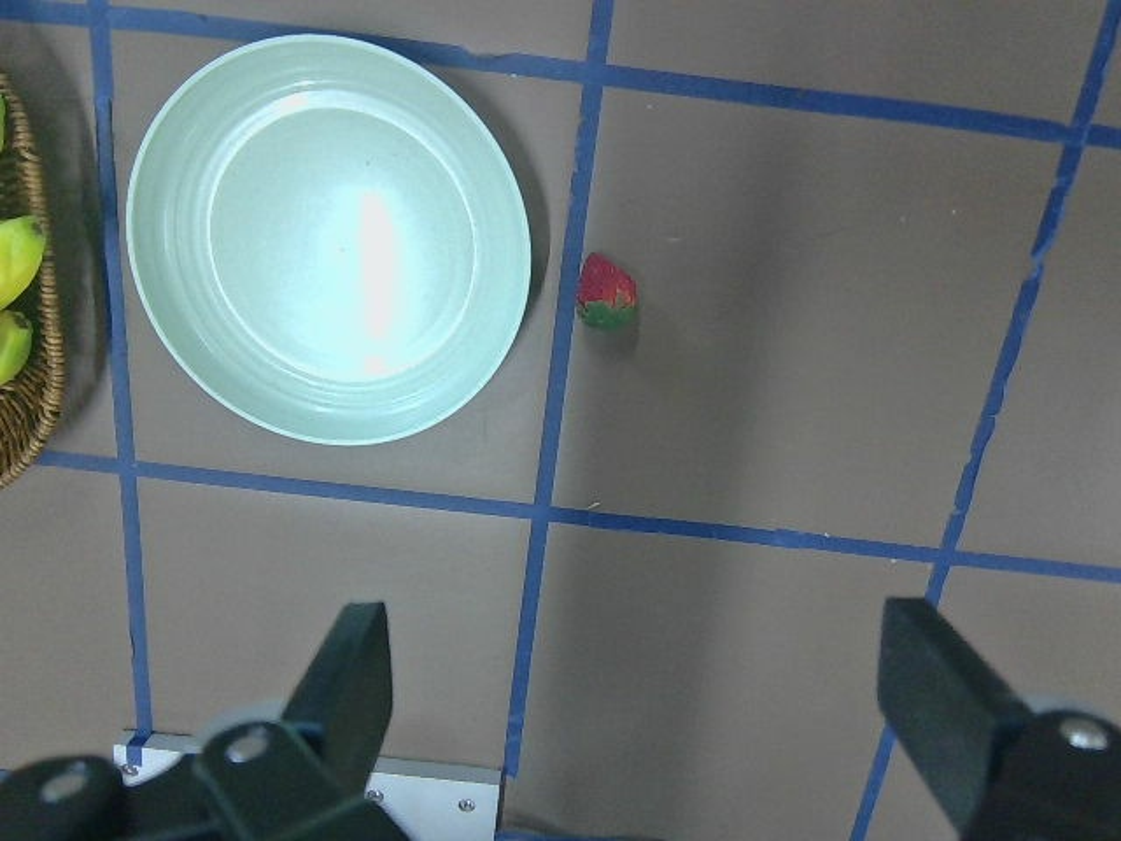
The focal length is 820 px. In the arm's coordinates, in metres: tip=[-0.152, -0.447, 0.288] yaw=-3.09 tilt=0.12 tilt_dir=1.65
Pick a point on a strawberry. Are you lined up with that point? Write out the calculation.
Strawberry: pixel (605, 293)
Going straight down, the gripper lands at: (607, 327)
Offset right in the picture ≈ -0.001 m
Offset up in the picture ≈ 0.017 m
Picture right, in the arm's axes = (cos(yaw), sin(yaw)) = (cos(-3.09), sin(-3.09)) = (-0.999, -0.052)
Picture up, in the arm's axes = (-sin(yaw), cos(yaw)) = (0.052, -0.999)
Move = offset right · picture right + offset up · picture up = -0.001 · (-0.999, -0.052) + 0.017 · (0.052, -0.999) = (0.002, -0.017) m
New position = tip + move = (-0.152, -0.447) + (0.002, -0.017) = (-0.150, -0.464) m
Distance to move = √(0.002² + (-0.017)²) = 0.017 m
Lined up (within 0.02 m)? 0.017 < 0.02, so yes
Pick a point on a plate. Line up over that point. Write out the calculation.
Plate: pixel (328, 228)
Going straight down, the gripper lands at: (607, 327)
Offset right in the picture ≈ -0.141 m
Offset up in the picture ≈ 0.048 m
Picture right, in the arm's axes = (cos(yaw), sin(yaw)) = (cos(-3.09), sin(-3.09)) = (-0.999, -0.052)
Picture up, in the arm's axes = (-sin(yaw), cos(yaw)) = (0.052, -0.999)
Move = offset right · picture right + offset up · picture up = -0.141 · (-0.999, -0.052) + 0.048 · (0.052, -0.999) = (0.143, -0.041) m
New position = tip + move = (-0.152, -0.447) + (0.143, -0.041) = (-0.009, -0.488) m
Distance to move = √(0.143² + (-0.041)²) = 0.149 m
Lined up before moving (within 0.02 m)? 0.149 ≥ 0.02, so no
